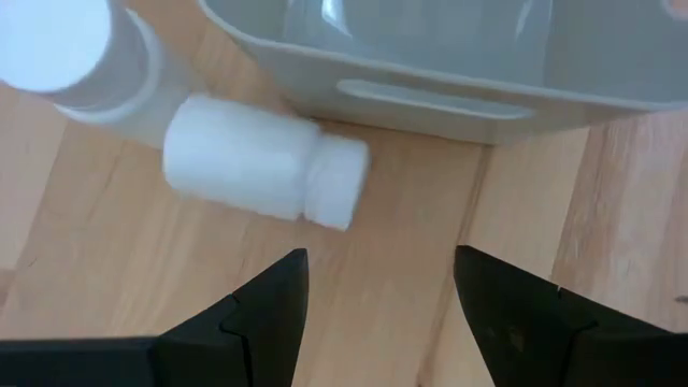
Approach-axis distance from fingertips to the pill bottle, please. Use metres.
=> 0.020
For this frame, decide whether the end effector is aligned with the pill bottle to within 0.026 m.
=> Nope.
